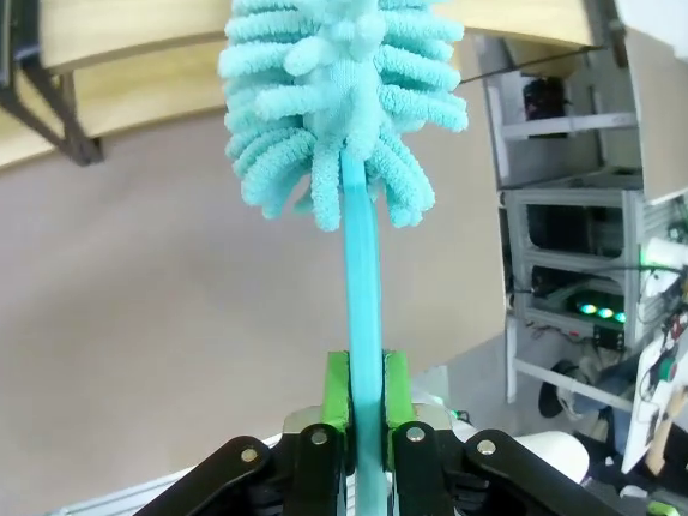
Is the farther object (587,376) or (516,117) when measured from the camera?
(587,376)

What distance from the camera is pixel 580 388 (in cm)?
169.5

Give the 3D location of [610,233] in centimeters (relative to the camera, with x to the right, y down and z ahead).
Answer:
(131.5, -12.9, 187.3)

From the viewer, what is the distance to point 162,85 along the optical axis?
0.324 meters

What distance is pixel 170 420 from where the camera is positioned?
51.4cm

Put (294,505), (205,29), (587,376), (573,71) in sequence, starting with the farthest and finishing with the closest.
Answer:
(587,376) → (573,71) → (205,29) → (294,505)

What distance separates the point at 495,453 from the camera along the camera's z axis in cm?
9.3

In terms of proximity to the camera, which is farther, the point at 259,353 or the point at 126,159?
the point at 259,353

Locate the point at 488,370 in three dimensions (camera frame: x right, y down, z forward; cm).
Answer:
(71.4, 55.5, 202.8)

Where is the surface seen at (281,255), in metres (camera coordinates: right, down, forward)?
(-0.081, -0.004, 0.559)

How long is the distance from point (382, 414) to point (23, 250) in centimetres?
48.5

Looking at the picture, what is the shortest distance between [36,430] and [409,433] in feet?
1.818

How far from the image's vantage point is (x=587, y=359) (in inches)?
93.20

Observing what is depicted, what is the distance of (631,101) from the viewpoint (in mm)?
2367

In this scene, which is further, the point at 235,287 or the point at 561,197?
the point at 561,197

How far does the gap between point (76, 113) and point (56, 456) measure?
17.16 inches

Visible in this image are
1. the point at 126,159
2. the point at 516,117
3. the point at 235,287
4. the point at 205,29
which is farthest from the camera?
the point at 516,117

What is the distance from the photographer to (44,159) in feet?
1.349

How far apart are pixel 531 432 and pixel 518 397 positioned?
12.57 inches

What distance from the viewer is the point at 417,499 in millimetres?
84

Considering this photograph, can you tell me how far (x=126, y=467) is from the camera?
0.490 meters

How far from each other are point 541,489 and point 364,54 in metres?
0.112

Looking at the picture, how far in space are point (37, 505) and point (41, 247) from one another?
0.364 meters
